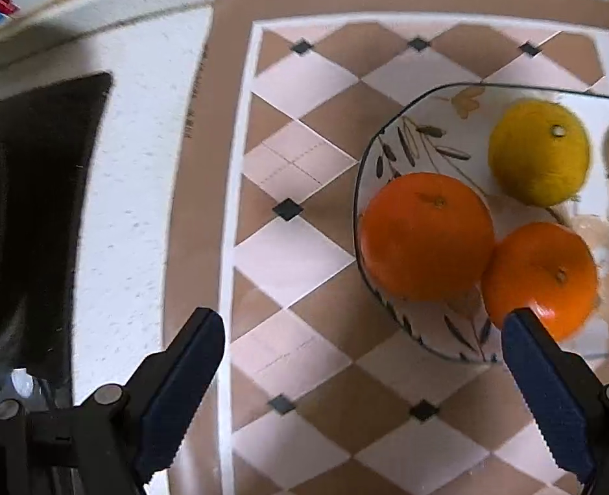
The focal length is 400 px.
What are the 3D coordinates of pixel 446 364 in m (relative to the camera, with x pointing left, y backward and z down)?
(-0.079, -0.212, 0.069)

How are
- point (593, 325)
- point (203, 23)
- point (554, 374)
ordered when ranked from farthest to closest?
point (203, 23) → point (593, 325) → point (554, 374)

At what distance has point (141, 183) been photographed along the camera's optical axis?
0.894ft

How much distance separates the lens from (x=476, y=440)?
0.201 metres

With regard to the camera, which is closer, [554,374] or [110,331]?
[554,374]

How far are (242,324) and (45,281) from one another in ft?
0.592

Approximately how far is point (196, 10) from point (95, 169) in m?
0.157

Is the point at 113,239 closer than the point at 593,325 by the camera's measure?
No

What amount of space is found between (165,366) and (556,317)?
0.160 metres

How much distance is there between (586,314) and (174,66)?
1.068 feet

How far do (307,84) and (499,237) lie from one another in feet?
0.524

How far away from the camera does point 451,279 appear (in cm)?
16.9

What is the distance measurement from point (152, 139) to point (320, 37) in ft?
0.479

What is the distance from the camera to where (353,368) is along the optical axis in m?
0.223

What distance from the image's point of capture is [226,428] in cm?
23.5

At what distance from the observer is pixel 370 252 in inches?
7.06

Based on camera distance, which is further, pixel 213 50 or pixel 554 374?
pixel 213 50

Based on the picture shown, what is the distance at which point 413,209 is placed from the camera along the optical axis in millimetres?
168

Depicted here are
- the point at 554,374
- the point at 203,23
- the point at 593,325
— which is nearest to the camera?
the point at 554,374

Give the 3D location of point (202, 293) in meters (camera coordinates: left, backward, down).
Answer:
(0.066, -0.250, 0.030)

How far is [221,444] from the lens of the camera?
0.767 ft

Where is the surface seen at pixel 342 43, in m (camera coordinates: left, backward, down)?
(-0.024, -0.254, -0.144)

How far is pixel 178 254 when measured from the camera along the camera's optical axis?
0.257 metres
